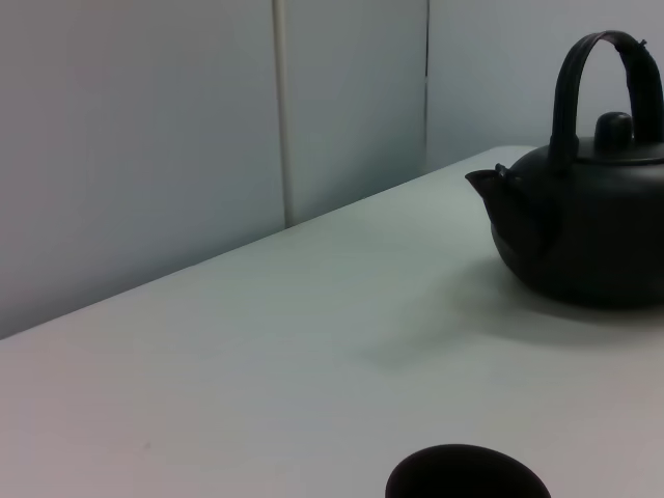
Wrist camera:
1. How far is the point at (415, 398) from me, looking through this camera?
A. 50 centimeters
B. 30 centimeters
B
2. Which is the more distant of the point at (564, 266) and the point at (232, 23)?
A. the point at (232, 23)
B. the point at (564, 266)
A
3. Depth to the point at (378, 269), please.
A. 23 centimeters
B. 46 centimeters
B
4. please estimate depth for the point at (431, 217)
A. 56 centimeters
B. 14 centimeters
C. 35 centimeters
D. 22 centimeters
A
5. Which one is closer to the lens, the point at (202, 132) or the point at (85, 386), in this image?
A. the point at (85, 386)
B. the point at (202, 132)
A
6. Give me the direct distance from the point at (378, 269) to the point at (202, 132).
A. 29 centimeters
B. 17 centimeters
B
